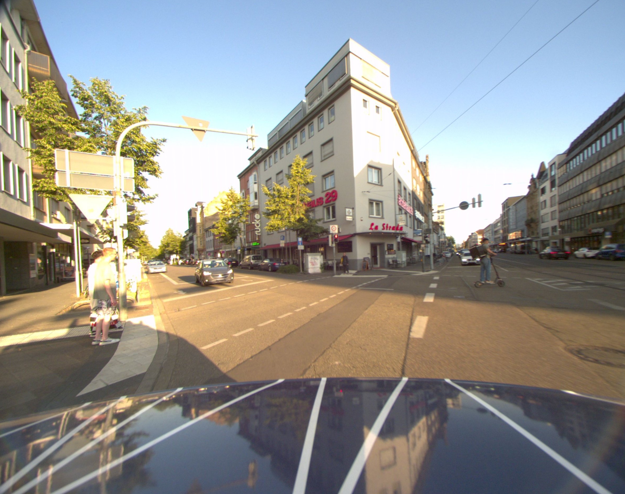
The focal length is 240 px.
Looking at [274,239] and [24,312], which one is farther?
[274,239]

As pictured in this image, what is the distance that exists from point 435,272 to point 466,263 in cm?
1011

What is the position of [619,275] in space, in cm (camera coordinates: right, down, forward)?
(1512, 140, 1100)

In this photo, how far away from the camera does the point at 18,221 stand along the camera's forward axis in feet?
29.2

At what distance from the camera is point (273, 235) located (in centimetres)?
3391

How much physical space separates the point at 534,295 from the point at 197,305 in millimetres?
11234

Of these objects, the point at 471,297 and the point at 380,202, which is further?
the point at 380,202

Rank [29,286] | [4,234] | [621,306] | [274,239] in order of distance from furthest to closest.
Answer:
1. [274,239]
2. [29,286]
3. [4,234]
4. [621,306]

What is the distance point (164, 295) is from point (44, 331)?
5.74 metres

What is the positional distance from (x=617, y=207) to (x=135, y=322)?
49345mm

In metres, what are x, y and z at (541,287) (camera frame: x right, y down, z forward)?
(8.57, 1.50, 8.48)

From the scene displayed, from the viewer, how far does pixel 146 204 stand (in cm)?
1190

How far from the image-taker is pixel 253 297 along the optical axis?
9.91 m

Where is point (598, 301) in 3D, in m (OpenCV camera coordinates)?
(7.62, 1.46, 5.96)

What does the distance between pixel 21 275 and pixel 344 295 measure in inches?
721

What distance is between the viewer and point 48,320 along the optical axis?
7155mm

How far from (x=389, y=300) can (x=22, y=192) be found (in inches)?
804

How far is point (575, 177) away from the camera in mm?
39125

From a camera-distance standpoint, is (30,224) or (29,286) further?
(29,286)

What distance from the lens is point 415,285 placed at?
34.3 ft

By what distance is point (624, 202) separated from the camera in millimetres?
26930

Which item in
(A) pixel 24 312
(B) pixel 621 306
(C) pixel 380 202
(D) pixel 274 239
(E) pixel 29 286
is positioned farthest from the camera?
(D) pixel 274 239

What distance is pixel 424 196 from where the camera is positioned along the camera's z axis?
46.0 m
